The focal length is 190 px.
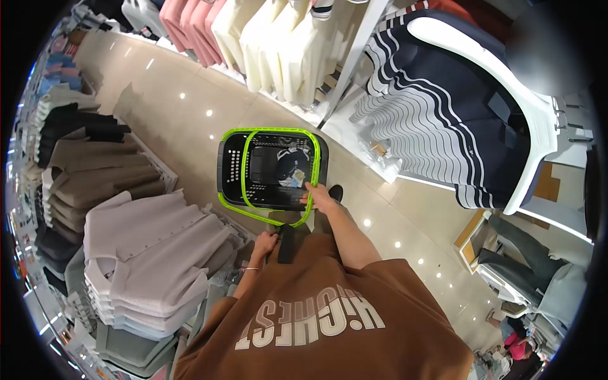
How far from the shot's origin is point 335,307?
21.4 centimetres

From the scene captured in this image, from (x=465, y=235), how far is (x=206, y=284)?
204.7 cm

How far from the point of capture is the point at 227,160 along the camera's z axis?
0.934 m

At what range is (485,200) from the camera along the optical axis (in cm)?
35.2

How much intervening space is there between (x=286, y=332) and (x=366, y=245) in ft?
0.811

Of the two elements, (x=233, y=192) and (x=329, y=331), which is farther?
(x=233, y=192)

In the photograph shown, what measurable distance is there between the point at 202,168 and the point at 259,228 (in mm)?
654

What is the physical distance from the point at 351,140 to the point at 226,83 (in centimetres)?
103.8

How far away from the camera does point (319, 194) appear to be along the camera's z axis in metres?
0.606

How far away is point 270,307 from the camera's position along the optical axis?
24.4 centimetres

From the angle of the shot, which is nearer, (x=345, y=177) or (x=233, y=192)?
(x=233, y=192)

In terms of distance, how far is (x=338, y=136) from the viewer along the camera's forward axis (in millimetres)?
1170

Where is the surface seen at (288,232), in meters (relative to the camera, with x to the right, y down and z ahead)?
(-0.038, 0.113, 0.576)

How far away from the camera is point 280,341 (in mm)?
181

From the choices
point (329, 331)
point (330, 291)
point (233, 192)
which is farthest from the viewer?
point (233, 192)

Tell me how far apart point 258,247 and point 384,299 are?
0.421 m

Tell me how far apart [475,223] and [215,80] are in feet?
8.720

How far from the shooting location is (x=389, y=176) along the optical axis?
1.176m

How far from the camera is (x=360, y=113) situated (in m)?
0.687

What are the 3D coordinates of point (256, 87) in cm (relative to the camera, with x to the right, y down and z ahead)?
(-14.4, -34.5, 54.4)

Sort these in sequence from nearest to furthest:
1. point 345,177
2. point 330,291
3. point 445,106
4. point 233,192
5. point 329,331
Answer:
point 329,331 → point 330,291 → point 445,106 → point 233,192 → point 345,177

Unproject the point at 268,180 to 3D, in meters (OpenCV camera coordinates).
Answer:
(-0.215, -0.092, 1.277)
